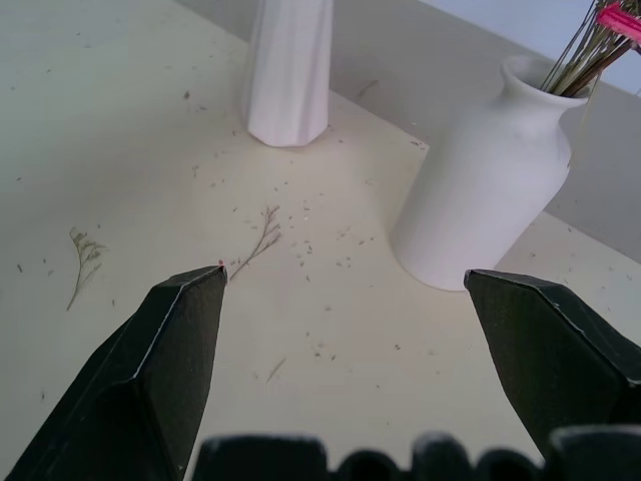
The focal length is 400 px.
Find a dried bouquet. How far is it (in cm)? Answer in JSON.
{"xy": [608, 32], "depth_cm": 16.4}
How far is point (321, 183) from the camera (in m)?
0.320
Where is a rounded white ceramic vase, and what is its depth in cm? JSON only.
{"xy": [493, 172], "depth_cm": 20.5}
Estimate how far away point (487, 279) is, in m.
0.095
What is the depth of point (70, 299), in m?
0.217
